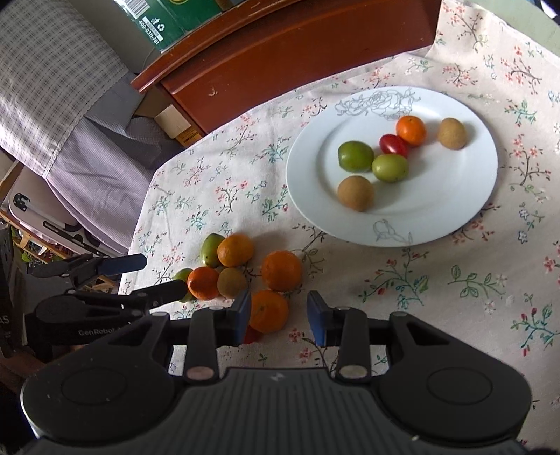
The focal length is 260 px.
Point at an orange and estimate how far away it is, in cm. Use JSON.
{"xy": [269, 307], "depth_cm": 18.1}
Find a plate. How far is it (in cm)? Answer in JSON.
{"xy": [446, 187], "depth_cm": 17.3}
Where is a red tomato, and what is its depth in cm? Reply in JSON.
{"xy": [393, 144], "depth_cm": 19.8}
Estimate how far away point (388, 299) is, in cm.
16.3
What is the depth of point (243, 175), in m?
0.310
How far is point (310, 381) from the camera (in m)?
0.054
